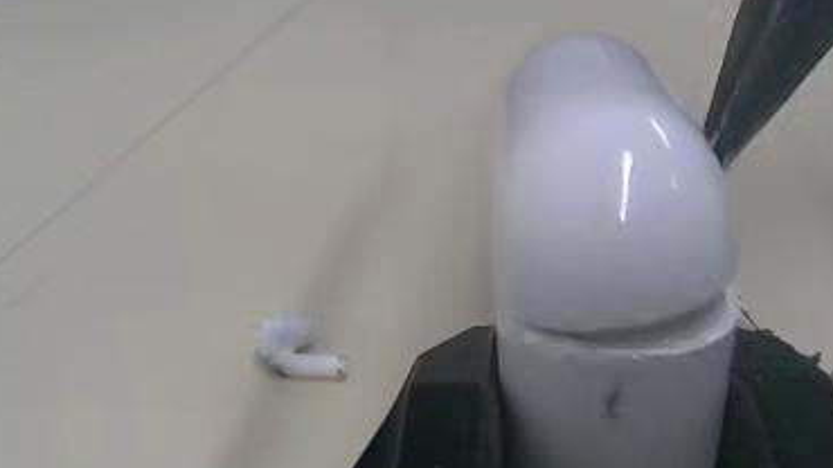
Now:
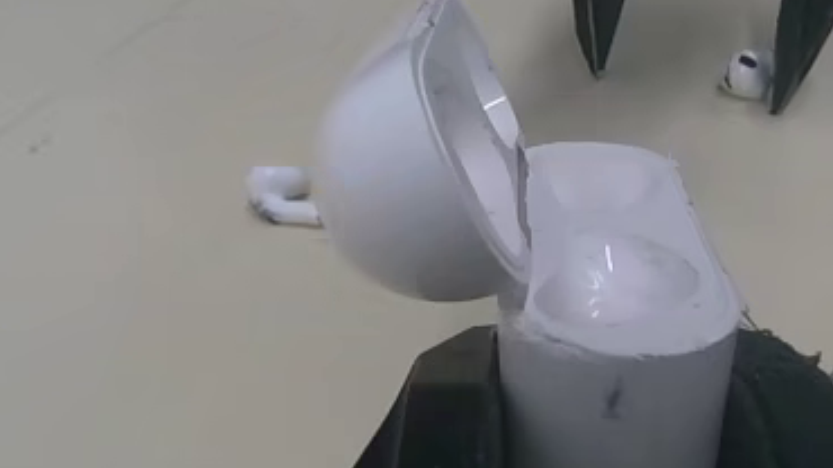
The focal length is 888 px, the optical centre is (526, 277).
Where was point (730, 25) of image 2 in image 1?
hidden
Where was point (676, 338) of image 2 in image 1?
moved
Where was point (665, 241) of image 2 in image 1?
moved
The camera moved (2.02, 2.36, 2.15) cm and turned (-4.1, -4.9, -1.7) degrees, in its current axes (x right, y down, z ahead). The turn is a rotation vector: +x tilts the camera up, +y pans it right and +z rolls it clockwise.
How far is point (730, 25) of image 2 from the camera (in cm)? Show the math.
Match in image 1: hidden, so can't triangulate
Depth by eye ≈ 32.4 cm
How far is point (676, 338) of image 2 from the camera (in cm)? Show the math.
Match in image 1: it moved, so can't triangulate
Depth by eye ≈ 7.0 cm
